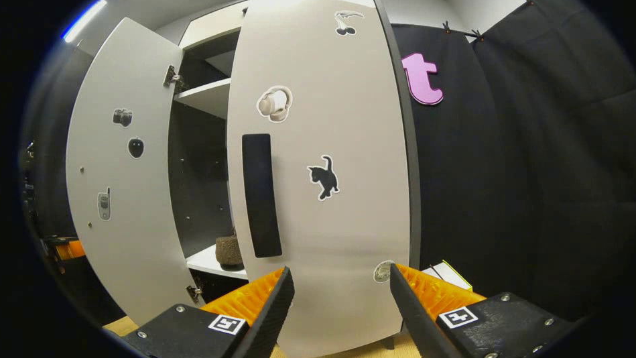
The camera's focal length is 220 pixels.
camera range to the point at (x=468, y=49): 0.699 m
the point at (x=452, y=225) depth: 0.698 m
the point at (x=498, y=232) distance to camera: 0.658 m
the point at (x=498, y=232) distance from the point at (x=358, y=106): 0.912 m
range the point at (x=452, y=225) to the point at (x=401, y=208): 0.610 m
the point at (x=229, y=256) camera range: 0.401 m
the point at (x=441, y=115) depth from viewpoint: 0.695 m
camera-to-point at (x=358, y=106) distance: 0.260 m
